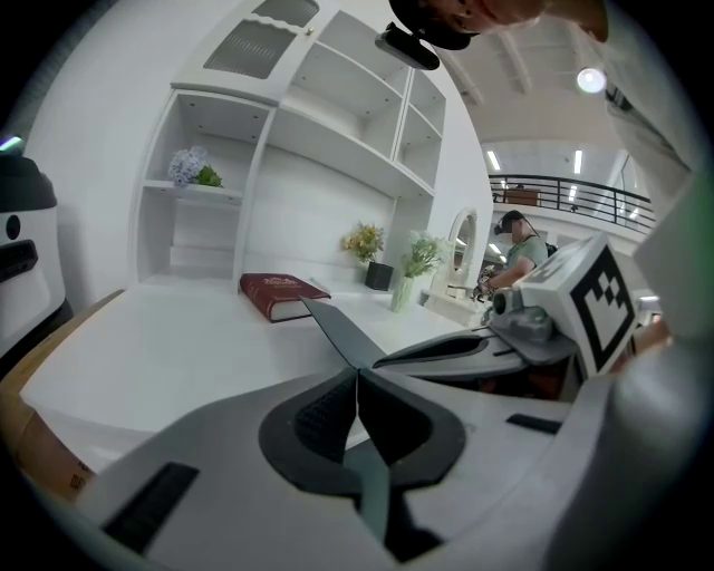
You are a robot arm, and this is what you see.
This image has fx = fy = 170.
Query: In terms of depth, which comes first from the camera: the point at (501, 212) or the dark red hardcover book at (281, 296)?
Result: The dark red hardcover book at (281, 296)
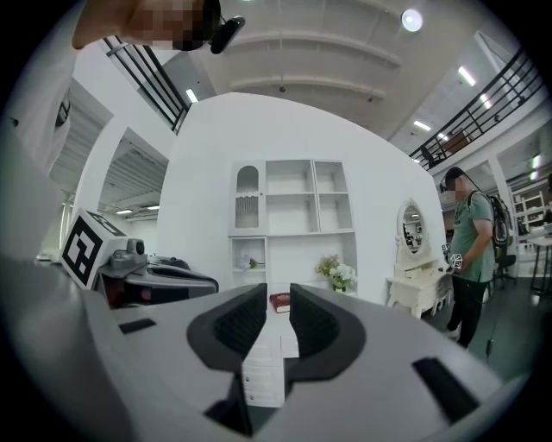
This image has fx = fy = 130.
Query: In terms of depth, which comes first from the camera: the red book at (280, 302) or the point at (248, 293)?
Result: The point at (248, 293)
